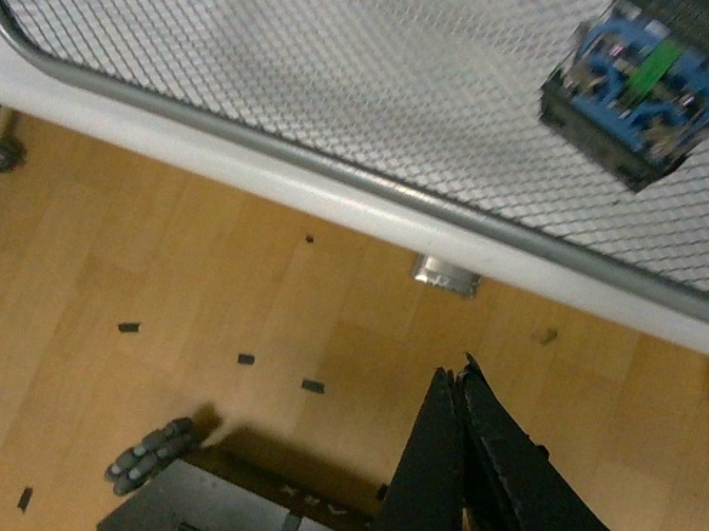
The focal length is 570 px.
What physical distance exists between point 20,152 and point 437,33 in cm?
106.1

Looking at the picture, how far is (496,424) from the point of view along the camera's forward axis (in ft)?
0.269

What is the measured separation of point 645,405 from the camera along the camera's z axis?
2.913 feet

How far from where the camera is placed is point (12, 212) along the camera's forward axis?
1.068 m

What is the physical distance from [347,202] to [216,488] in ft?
2.145

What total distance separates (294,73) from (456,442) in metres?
0.221

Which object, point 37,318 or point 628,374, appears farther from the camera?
point 37,318

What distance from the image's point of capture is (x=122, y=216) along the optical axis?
1.041 m

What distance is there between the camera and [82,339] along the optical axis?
1.019 meters

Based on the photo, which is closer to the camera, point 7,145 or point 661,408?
point 661,408

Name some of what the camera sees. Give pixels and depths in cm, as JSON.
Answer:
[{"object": "floor", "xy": [98, 275], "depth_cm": 103.1}, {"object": "button", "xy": [671, 46], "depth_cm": 13.6}]

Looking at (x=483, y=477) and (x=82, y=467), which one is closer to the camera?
(x=483, y=477)

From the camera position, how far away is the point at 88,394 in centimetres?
100.4

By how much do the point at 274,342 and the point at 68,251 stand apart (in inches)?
16.34

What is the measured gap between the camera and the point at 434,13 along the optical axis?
256 millimetres

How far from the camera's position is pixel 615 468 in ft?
2.893

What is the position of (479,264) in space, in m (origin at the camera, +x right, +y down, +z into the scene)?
(0.053, -0.001, 0.240)

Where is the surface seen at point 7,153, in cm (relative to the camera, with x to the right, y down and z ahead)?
(-62.8, -20.3, 105.5)
